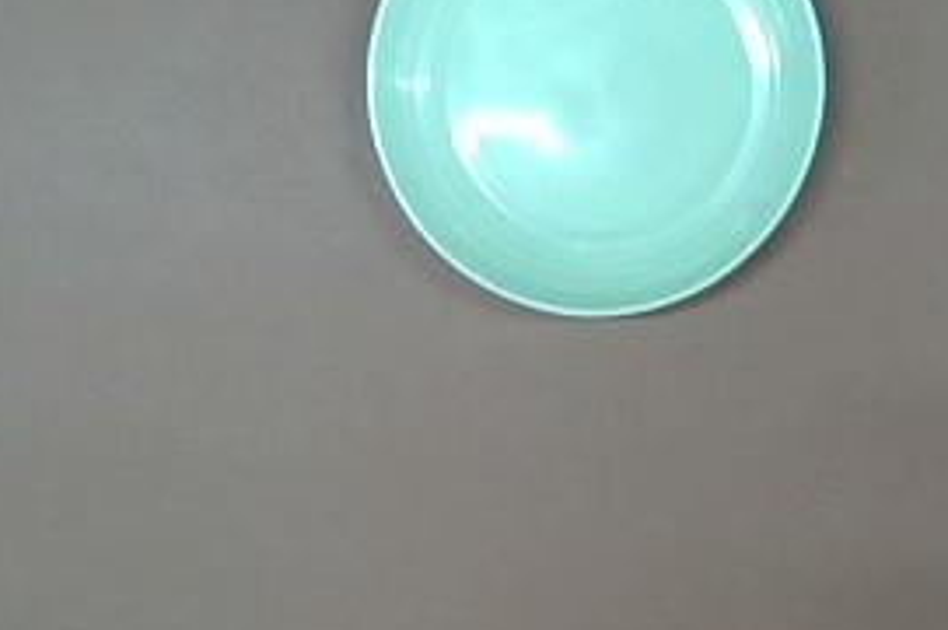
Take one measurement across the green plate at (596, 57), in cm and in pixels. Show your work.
Real size ≈ 19.9 cm
Edges: (369, 80), (823, 80)
Apparent size = 823 - 369 = 454 px
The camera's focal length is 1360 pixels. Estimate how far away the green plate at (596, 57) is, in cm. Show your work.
Depth = focal length × real size / apparent size = 1360 × 19.9 / 454 = 59.6 cm
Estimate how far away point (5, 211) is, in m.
0.629
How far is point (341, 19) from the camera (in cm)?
61.2
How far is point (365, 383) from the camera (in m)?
0.635
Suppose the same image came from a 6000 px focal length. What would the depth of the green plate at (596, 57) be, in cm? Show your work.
Depth = focal length × real size / apparent size = 6000 × 19.9 / 454 = 263.0 cm
